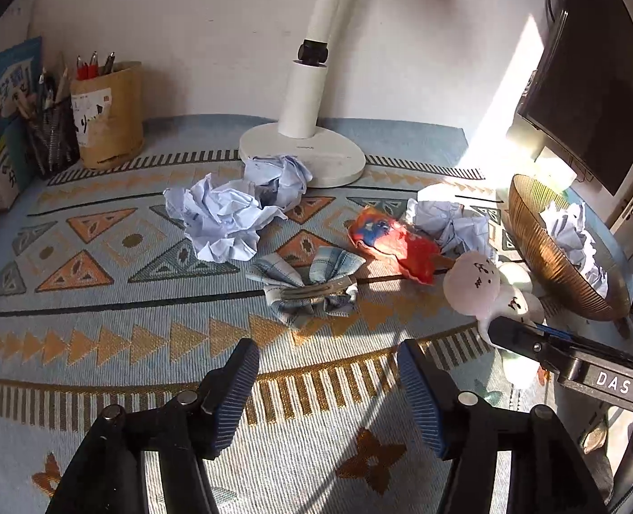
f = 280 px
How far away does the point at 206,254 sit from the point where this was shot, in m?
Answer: 0.178
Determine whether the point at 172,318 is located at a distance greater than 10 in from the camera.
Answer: Nope
